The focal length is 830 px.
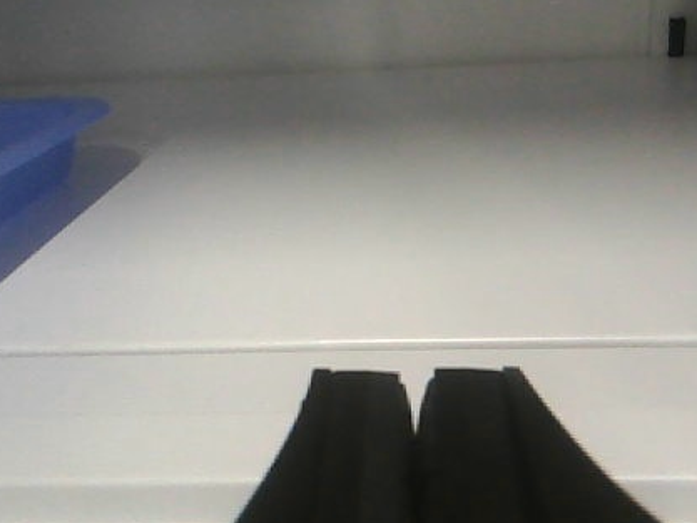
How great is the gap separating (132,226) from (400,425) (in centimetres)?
22.7

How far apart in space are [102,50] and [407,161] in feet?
0.986

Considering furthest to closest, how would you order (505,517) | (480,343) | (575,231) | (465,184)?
(465,184), (575,231), (480,343), (505,517)

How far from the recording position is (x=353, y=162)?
14.15 inches

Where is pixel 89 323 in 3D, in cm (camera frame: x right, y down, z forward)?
(-7.6, 1.8, 25.2)

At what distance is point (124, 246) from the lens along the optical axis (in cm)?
30.0

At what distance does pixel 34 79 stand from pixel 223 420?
0.437 m

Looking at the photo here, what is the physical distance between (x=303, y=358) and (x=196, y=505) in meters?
0.048

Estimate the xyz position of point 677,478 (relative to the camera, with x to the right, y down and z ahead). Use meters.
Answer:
(0.073, 0.048, 0.182)

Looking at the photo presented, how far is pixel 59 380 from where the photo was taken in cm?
23.5

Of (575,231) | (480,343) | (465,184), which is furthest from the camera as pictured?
(465,184)

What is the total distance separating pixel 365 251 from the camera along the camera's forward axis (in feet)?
0.913

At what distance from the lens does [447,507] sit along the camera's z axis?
0.303 feet

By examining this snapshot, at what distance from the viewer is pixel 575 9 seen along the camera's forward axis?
1.663ft

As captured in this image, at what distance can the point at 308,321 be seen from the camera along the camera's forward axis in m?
0.242

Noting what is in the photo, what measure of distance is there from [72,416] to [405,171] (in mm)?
172

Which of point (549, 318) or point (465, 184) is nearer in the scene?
point (549, 318)

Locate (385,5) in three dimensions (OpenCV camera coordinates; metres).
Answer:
(0.023, -0.165, 0.525)

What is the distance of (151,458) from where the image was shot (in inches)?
8.20

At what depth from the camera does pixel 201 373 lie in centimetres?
22.9

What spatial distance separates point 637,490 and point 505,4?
1.302ft

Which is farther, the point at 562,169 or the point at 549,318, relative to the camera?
the point at 562,169

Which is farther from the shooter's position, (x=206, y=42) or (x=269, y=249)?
(x=206, y=42)
